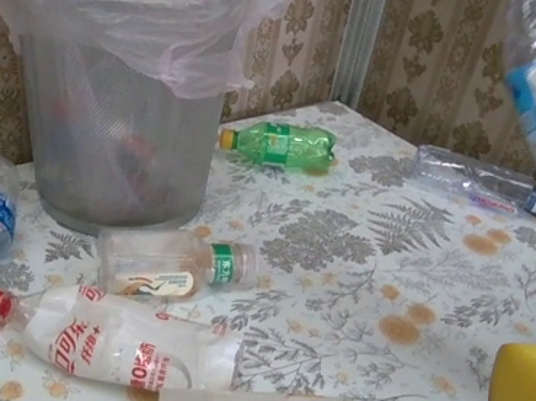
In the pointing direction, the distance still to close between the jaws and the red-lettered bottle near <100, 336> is 29.6 centimetres.
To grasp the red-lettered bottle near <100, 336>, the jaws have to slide left.
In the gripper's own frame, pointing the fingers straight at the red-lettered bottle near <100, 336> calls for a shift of 7.8 centimetres left and 25.9 centimetres down.
